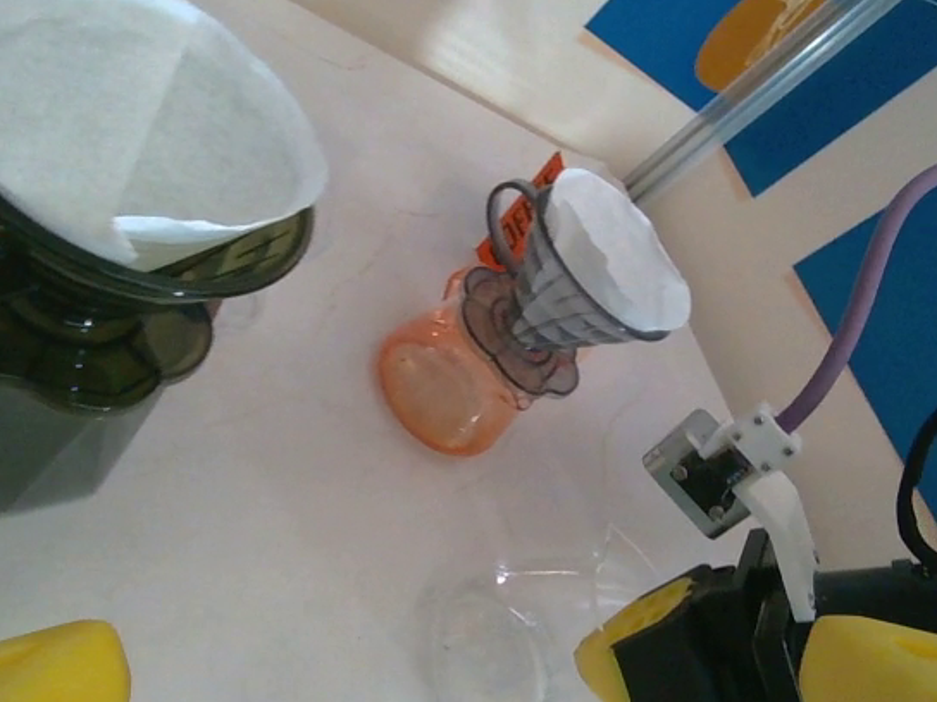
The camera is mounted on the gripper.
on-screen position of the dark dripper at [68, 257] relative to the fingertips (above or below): above
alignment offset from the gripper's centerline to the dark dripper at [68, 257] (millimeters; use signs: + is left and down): 91, -35
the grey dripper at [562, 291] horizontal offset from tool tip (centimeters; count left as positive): -5.3
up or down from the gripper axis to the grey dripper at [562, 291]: down
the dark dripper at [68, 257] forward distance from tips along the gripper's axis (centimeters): 8.4
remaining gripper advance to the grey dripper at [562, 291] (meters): 0.268
